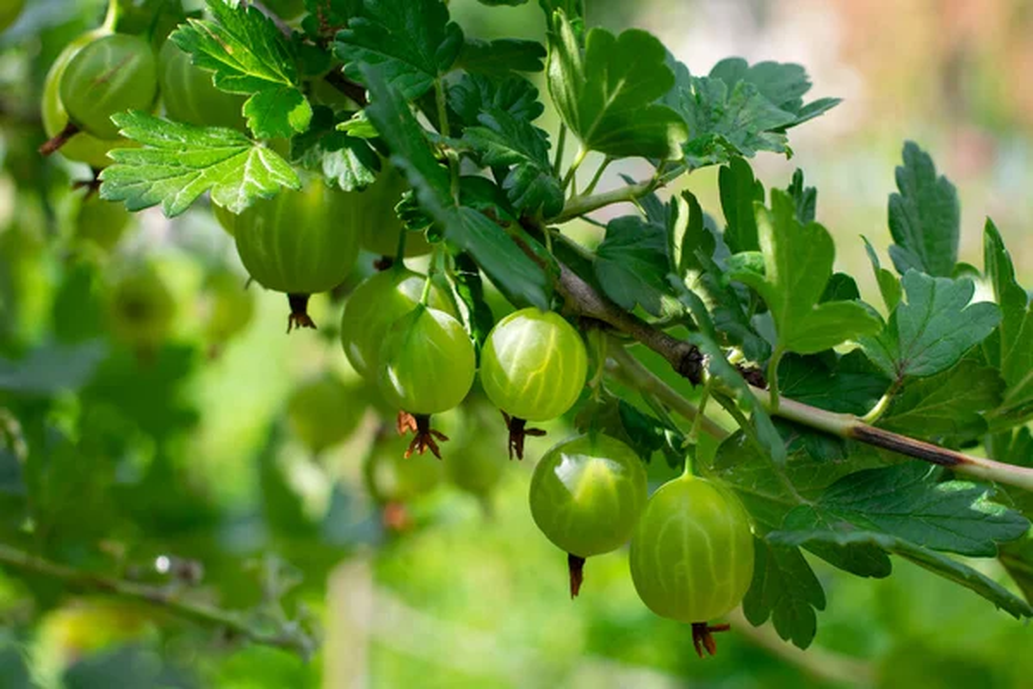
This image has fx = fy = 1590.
1. Please determine how far apart the lobed leaf @ <190, 167> and the spot at <828, 372> are. Report lengths in centimeters. A rough figure will do.
11 cm
2. From the camera's point of view, is the striped gooseberry @ <692, 555> more than 50 cm away?
No
3. Find the depth of the green leaf @ <913, 510>. Report lengths in centimeters. A rough figure will do.
23 cm
